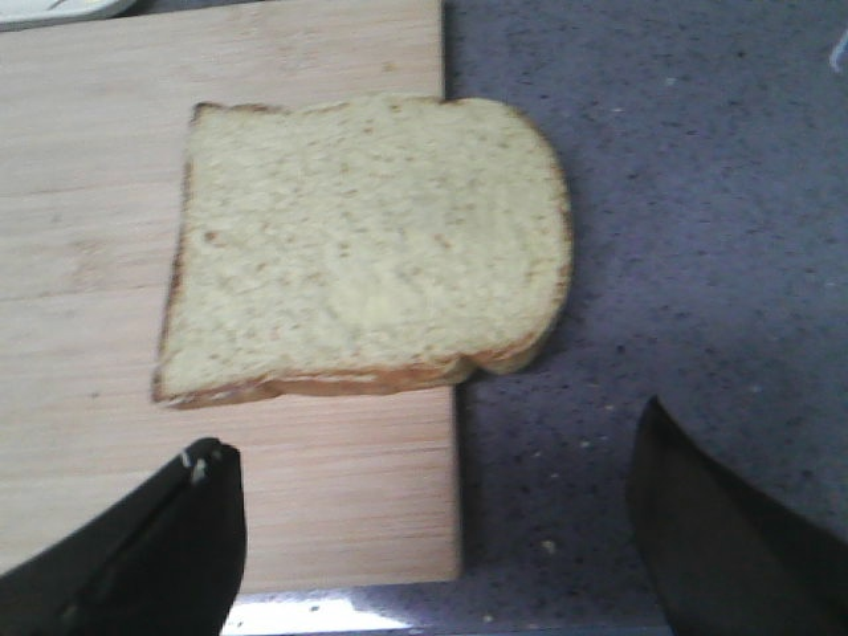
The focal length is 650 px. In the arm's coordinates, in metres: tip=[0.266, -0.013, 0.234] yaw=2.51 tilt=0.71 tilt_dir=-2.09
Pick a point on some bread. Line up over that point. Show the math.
Bread: at (375, 244)
Spot straight below the gripper: (470, 508)
Gap right in the image ≈ -0.029 m
Gap up in the image ≈ 0.088 m
Image right, in the arm's axes = (cos(yaw), sin(yaw)) = (cos(2.51), sin(2.51)) = (-0.807, 0.590)
Image up, in the arm's axes = (-sin(yaw), cos(yaw)) = (-0.590, -0.807)
Move = gap right × image right + gap up × image up = -0.029 × (-0.807, 0.590) + 0.088 × (-0.590, -0.807) = (-0.029, -0.088) m
Target = tip + move = (0.266, -0.013) + (-0.029, -0.088) = (0.237, -0.101) m
Distance to move = √((-0.029)² + (-0.088)²) = 0.093 m
Lined up before moving (within 0.02 m)? 0.093 ≥ 0.02, so no
